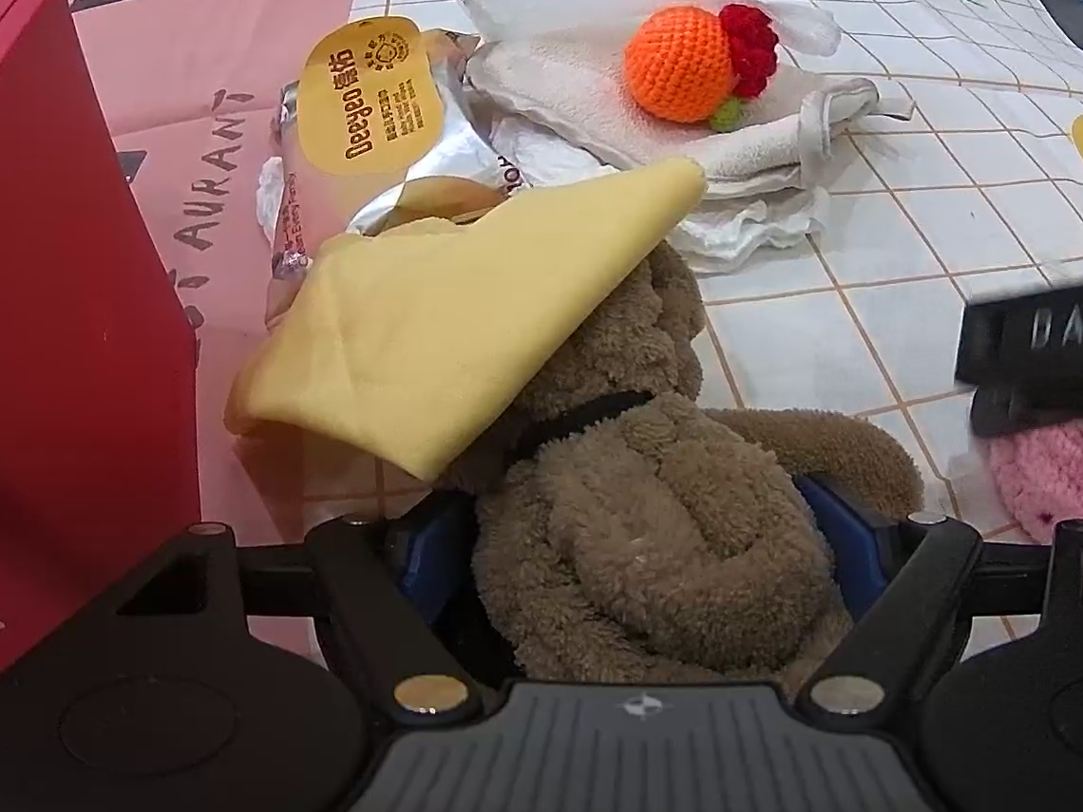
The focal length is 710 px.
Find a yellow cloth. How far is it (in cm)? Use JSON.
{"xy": [413, 333], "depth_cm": 11.4}
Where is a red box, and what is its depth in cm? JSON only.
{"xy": [33, 333], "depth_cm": 8.7}
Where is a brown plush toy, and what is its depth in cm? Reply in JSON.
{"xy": [651, 544], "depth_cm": 10.4}
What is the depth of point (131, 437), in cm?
12.3
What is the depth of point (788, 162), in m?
0.223
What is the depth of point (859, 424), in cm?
14.4
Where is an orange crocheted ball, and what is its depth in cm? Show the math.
Pixel: (677, 64)
Endpoints: (625, 75), (731, 56)
Apparent size = √((731 - 625)² + (75 - 56)²) = 108 px
True size ≈ 3.7 cm
Depth = focal length × true size / apparent size = 710 × 3.7 / 108 = 24.3 cm
